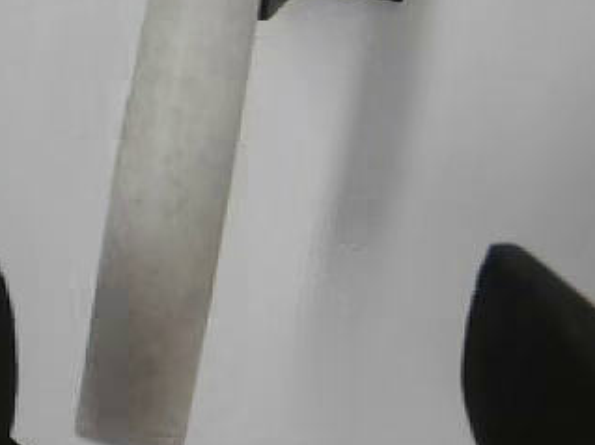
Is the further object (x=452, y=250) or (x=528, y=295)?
(x=452, y=250)

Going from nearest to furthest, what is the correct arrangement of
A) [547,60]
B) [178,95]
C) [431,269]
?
[178,95] < [547,60] < [431,269]

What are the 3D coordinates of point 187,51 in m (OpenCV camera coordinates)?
(-0.017, -0.026, 0.135)

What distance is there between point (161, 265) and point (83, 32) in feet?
0.517

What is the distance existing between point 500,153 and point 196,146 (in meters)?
0.162

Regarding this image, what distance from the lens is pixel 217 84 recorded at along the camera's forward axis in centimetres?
13.9

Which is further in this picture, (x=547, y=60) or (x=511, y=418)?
(x=547, y=60)

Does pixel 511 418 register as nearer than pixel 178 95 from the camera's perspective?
Yes

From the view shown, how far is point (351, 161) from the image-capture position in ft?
0.937

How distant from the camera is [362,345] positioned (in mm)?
306

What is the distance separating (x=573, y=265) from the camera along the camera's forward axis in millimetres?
291

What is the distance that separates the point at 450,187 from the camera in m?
0.286

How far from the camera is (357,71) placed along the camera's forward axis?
0.277 m

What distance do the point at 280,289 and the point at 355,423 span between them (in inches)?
2.09

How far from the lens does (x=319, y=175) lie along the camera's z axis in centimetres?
28.8

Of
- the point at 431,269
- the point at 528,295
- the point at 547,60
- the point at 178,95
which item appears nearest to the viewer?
the point at 528,295

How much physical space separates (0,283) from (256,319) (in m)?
0.195

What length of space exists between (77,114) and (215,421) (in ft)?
0.376

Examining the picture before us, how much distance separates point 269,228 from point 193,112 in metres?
0.158

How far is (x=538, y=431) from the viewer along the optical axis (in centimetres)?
10.2

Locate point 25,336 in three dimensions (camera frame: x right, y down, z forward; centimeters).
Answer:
(-9.3, 3.8, 31.2)

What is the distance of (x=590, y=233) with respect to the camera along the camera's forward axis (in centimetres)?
28.8

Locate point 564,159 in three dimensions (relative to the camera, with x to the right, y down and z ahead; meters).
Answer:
(0.080, -0.019, 0.281)
